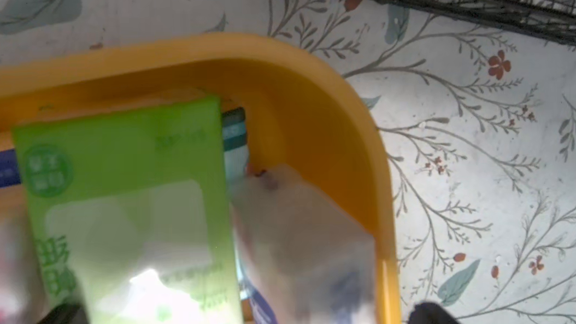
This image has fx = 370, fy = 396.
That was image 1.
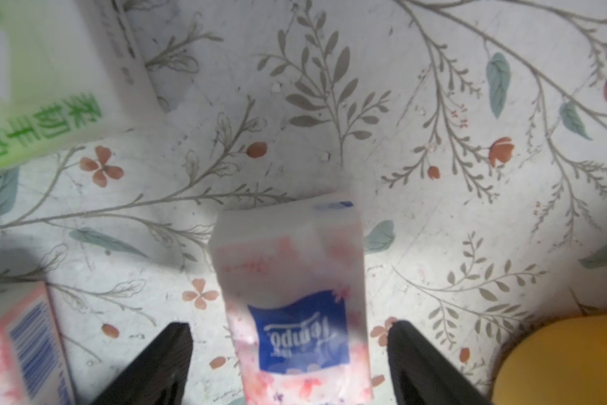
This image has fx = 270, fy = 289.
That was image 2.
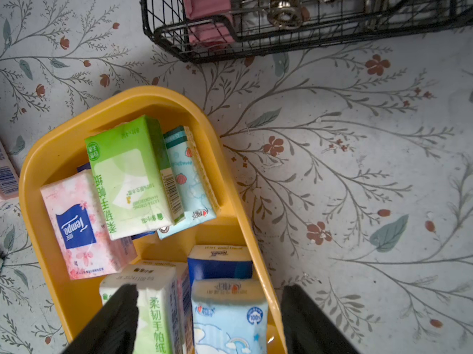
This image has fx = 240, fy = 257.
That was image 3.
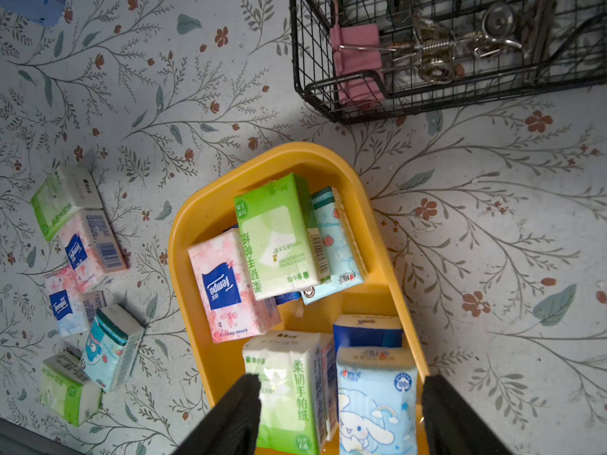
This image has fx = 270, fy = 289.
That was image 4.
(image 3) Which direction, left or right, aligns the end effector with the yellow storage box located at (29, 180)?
left
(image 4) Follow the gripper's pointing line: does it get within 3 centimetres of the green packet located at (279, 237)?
nope
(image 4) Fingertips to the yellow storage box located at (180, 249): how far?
18.4 centimetres
